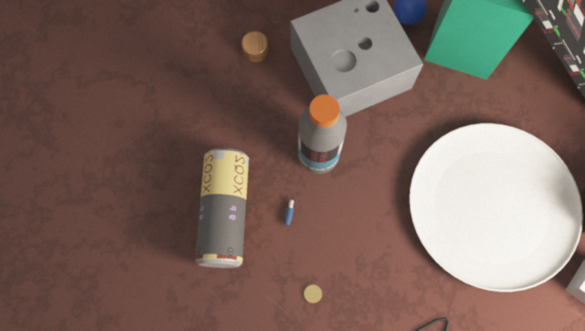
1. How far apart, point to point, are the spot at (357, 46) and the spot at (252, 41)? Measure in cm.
14
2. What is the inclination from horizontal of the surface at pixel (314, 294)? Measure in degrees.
0
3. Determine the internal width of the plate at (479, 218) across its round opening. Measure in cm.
20
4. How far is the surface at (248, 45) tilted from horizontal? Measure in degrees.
0
